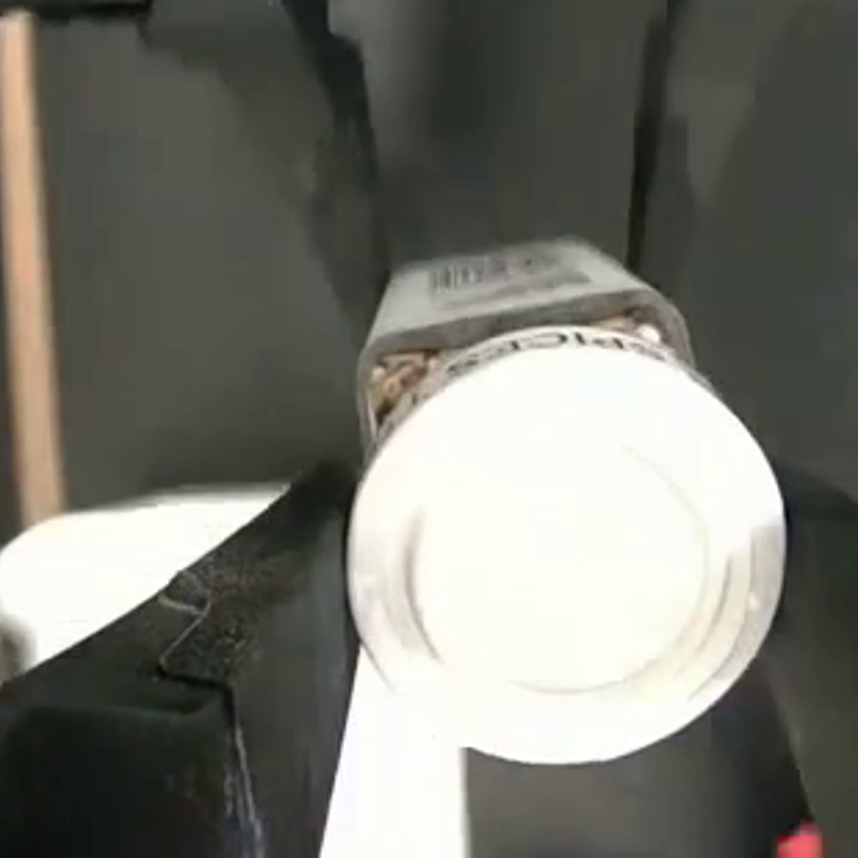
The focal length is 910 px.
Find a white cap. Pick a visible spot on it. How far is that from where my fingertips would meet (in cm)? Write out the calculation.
Where the fingertips would meet: pixel (573, 505), depth ~ 10.9 cm
White cap: pixel (566, 535), depth ~ 9.1 cm
Ahead = object depth - fingertip depth = 9.1 - 10.9 = -1.8 cm
Right of the fingertips ~ -0.3 cm
Down from the fingertips ~ 0.0 cm
Straight-line distance = sqrt(ahead**2 + right**2 + down**2) = sqrt((-1.8)**2 + (-0.3)**2 + 0.0**2) = 1.8 cm
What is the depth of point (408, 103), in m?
0.365
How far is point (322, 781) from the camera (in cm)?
8.2
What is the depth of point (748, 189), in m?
0.374
